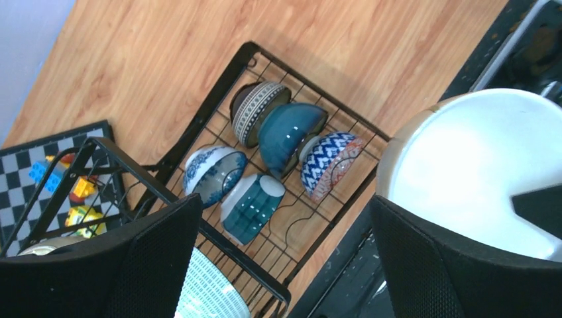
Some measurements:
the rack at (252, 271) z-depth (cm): 26.0
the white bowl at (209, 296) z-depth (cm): 22.9
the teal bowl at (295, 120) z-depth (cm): 38.4
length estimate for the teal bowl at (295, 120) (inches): 4.1
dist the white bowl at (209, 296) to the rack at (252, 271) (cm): 4.5
